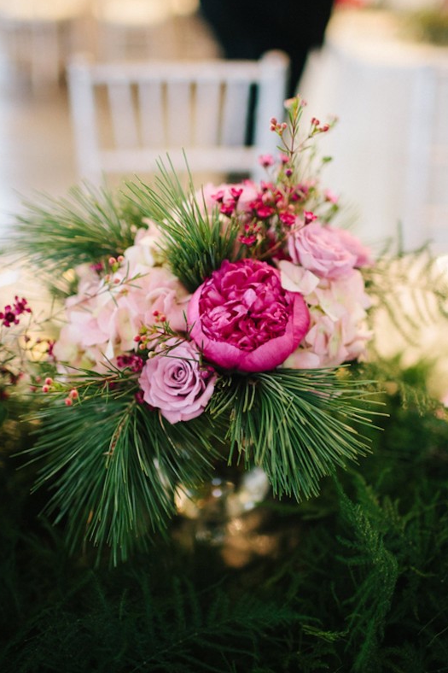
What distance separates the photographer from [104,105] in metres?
5.25

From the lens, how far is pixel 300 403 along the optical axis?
0.55 metres

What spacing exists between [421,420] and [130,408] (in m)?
0.34

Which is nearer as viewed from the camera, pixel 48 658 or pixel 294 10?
pixel 48 658

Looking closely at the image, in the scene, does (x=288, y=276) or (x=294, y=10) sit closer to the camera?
(x=288, y=276)

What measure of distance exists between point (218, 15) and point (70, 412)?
8.87 ft

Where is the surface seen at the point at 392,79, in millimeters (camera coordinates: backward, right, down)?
(-2088, 491, -748)

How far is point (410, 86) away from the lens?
6.57 feet

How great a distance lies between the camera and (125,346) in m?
0.59

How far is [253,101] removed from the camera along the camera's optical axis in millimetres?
3037

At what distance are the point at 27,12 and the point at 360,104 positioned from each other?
4038 mm

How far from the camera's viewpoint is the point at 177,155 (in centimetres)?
251

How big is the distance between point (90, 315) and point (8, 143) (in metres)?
4.19

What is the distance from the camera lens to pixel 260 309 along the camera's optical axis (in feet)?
1.80

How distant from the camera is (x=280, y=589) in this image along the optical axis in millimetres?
626

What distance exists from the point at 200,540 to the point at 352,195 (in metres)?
1.96

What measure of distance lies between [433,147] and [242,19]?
144 cm

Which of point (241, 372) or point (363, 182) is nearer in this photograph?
point (241, 372)

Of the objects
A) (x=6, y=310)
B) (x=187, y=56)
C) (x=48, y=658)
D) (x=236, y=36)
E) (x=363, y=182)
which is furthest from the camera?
(x=187, y=56)

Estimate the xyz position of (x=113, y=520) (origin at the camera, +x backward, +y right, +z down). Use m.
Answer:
(-0.54, -0.08, 0.14)

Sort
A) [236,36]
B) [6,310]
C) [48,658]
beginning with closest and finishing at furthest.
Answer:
[48,658] → [6,310] → [236,36]

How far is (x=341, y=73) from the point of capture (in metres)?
2.57

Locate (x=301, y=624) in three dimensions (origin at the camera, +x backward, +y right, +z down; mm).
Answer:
(-540, 59, 220)
